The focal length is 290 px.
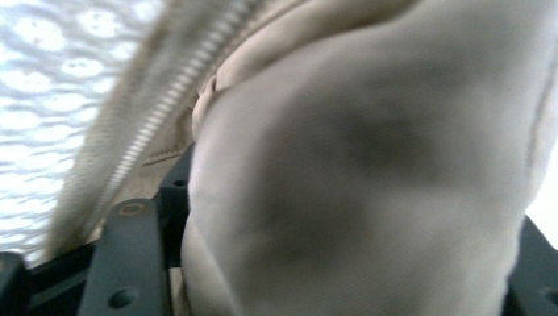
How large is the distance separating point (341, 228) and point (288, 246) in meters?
0.01

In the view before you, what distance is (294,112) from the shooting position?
0.221 feet

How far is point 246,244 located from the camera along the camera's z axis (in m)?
0.07

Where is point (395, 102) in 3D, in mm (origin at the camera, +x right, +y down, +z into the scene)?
(28, -13, 68)

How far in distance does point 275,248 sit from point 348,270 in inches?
0.65

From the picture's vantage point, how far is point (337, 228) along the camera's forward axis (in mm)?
64

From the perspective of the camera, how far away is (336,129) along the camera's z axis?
6.7cm

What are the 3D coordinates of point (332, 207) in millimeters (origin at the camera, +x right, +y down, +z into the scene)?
(12, 11, 65)

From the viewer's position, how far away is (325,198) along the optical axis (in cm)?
6.5

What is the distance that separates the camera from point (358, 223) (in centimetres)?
6.4

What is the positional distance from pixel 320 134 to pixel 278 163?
12mm

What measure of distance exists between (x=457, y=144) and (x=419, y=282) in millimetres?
33

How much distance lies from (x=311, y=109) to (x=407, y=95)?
24 mm

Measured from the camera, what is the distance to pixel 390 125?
0.221ft

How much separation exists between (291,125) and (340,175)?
0.02 meters

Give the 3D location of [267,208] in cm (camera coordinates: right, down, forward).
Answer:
(-0.3, 1.2, 6.8)

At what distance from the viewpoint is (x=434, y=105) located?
6.8 centimetres

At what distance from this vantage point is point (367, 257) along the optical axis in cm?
6.1
